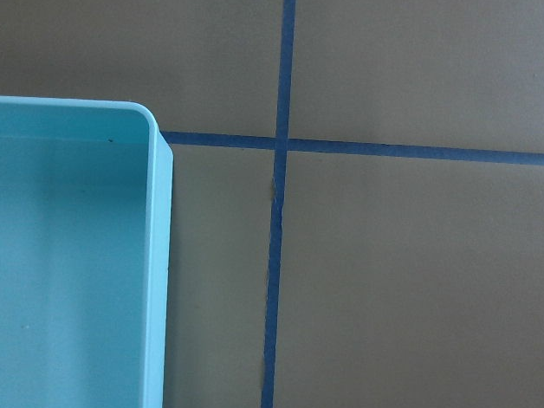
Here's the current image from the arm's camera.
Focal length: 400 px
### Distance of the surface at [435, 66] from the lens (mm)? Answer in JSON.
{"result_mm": 343}

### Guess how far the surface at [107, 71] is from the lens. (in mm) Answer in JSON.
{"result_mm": 328}

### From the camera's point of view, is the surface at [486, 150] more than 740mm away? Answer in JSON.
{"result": false}

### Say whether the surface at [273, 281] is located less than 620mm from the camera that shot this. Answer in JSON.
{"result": true}

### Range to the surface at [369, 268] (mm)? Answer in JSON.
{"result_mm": 343}

